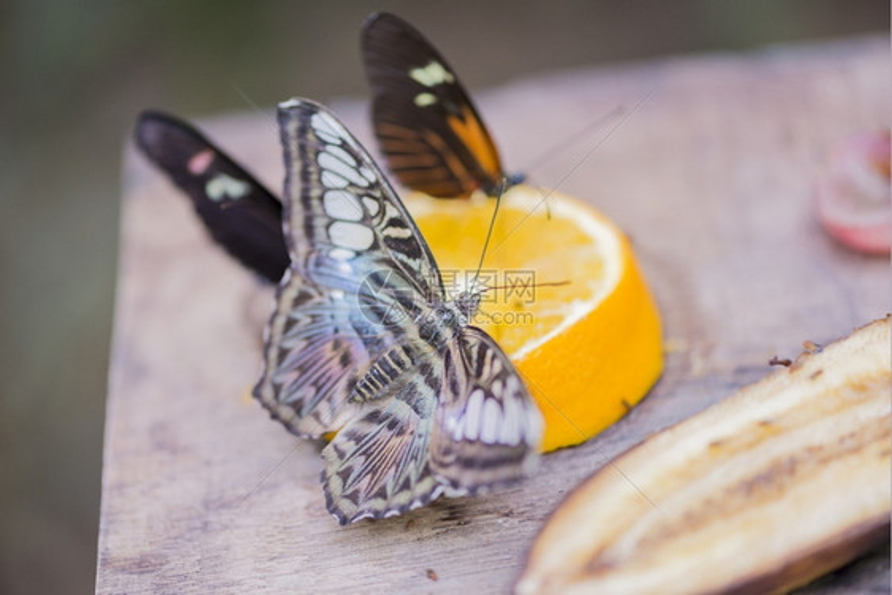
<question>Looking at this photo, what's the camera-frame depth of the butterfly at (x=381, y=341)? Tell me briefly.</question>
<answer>About 299 mm.</answer>
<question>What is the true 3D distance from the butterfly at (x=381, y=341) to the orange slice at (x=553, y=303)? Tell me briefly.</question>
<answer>Just about 34 mm.</answer>
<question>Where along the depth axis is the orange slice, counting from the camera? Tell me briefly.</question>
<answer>Estimated at 304 mm.</answer>
